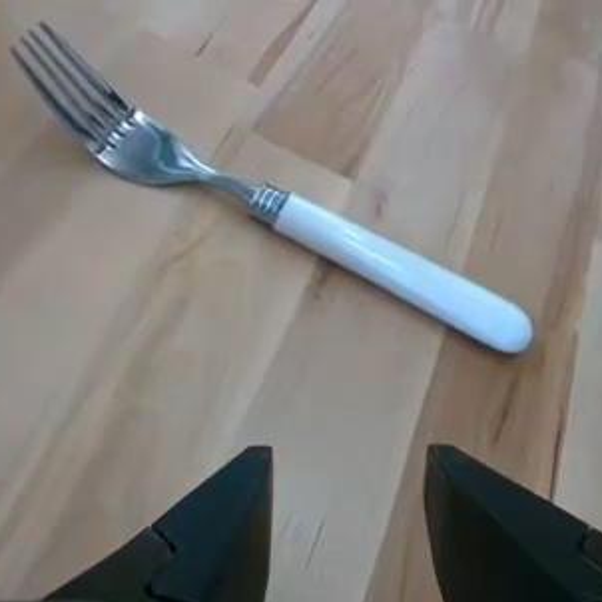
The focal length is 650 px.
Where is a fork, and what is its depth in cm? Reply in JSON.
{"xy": [124, 138], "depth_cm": 19.4}
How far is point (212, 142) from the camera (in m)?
0.207
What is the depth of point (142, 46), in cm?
21.9
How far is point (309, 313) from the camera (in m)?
0.187
